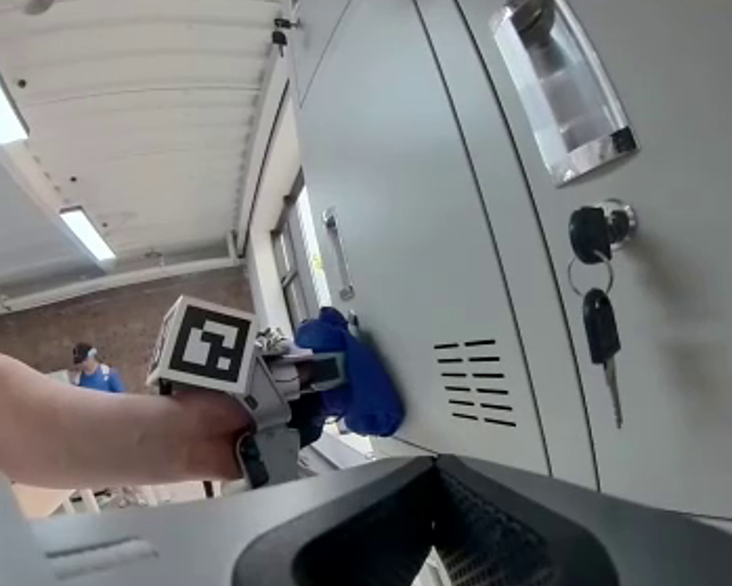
Estimate how far from the lens the cloth at [357, 366] is.
A) 0.301 m
B) 0.141 m
C) 0.642 m
D) 0.066 m
A
Nearer to camera: the point at [443, 185], or the point at [496, 486]?
A) the point at [443, 185]
B) the point at [496, 486]
B
What's the distance to the key at [600, 326] from the camera position?
A) 0.087 m
B) 0.059 m
A
distance from camera to the lock at [594, 227]?
A) 0.242 m
B) 0.150 m
C) 0.093 m
C
